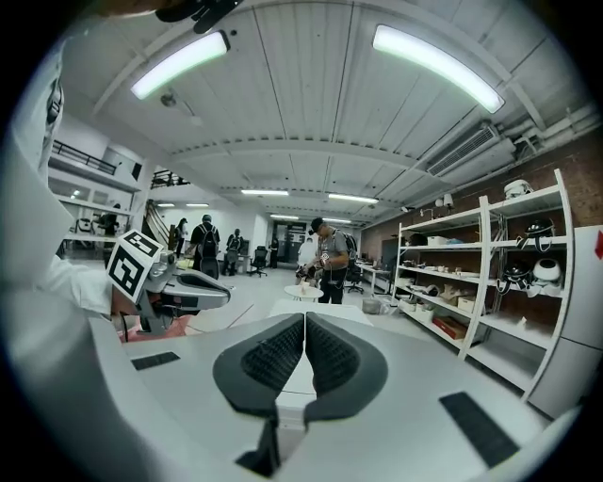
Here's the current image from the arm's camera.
Q1. Determine whether the spot at pixel 325,289 is positioned at a distance of less than 3.4 ft from the camera. Yes or no?
A1. No

Q2. Pick the nearer of the spot at pixel 196,297 and the table at 311,308.
A2. spot at pixel 196,297

Q3. what depth is the spot at pixel 294,267 at
Measure in feet. Number only.
A3. 18.7

Q4. What's the distance between the spot at pixel 415,173 and the table at 311,308 in feet? Number only.
A4. 10.9

Q5. How far is the spot at pixel 301,291 from where the picture was taken in feet? Number only.
A5. 5.9

Q6. If I'm looking through this camera, how far away is the spot at pixel 317,175 in feet? Number only.
A6. 10.8

Q7. Which is at less depth: the spot at pixel 415,173 or the spot at pixel 222,202?
A7. spot at pixel 415,173

